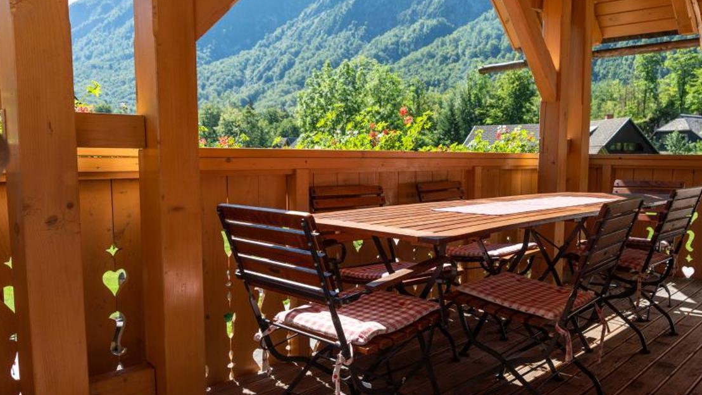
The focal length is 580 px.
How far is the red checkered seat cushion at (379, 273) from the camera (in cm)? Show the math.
Opposite edges: (341, 277), (410, 268)
Actual size ≈ 36.1 cm
Size in pixels = sqrt((410 - 341)^2 + (277 - 268)^2) = 70 px
Depth = focal length * actual size / size in pixels = 580 * 36.1 / 70 = 299.1 cm
